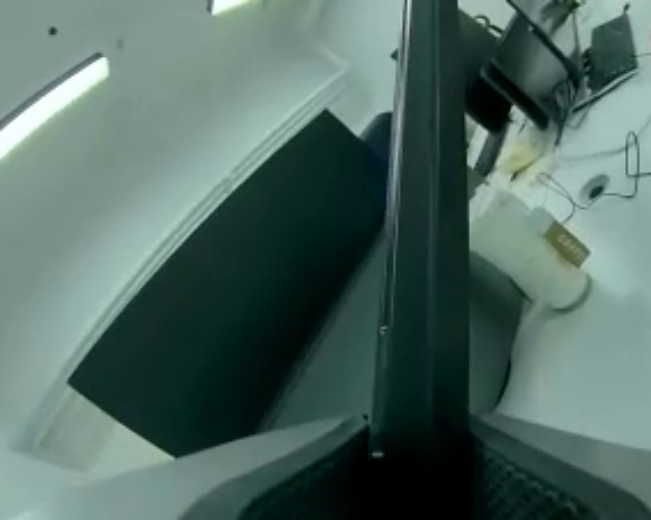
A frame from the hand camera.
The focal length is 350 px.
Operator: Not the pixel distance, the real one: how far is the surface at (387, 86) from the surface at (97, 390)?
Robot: About 4.80 metres
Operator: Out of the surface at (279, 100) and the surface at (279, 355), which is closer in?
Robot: The surface at (279, 355)
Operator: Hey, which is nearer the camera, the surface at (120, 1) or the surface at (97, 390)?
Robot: The surface at (97, 390)
